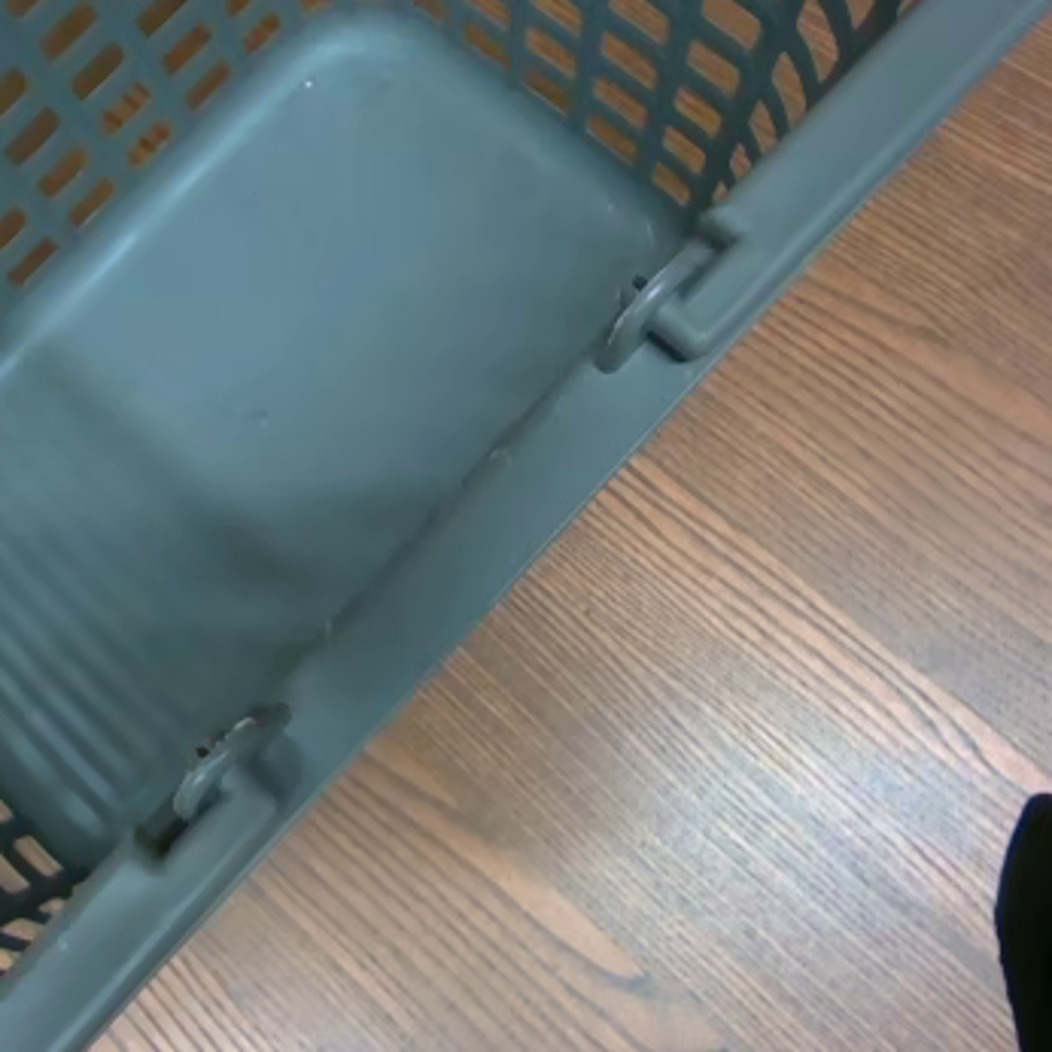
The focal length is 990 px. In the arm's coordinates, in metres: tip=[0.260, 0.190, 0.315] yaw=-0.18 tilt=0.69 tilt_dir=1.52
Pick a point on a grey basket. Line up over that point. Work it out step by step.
Grey basket: at (80, 320)
Spot straight below the gripper: (498, 768)
Gap right in the image ≈ -0.187 m
Gap up in the image ≈ 0.196 m
Image right, in the arm's axes = (cos(yaw), sin(yaw)) = (cos(-0.18), sin(-0.18)) = (0.984, -0.179)
Image up, in the arm's axes = (-sin(yaw), cos(yaw)) = (0.179, 0.984)
Move = gap right · image right + gap up · image up = -0.187 · (0.984, -0.179) + 0.196 · (0.179, 0.984) = (-0.149, 0.226) m
Target = tip + move = (0.260, 0.190) + (-0.149, 0.226) = (0.111, 0.416) m
Length of the move = √((-0.149)² + 0.226²) = 0.271 m
Lined up before the move (within 0.02 m)? 0.271 ≥ 0.02, so no
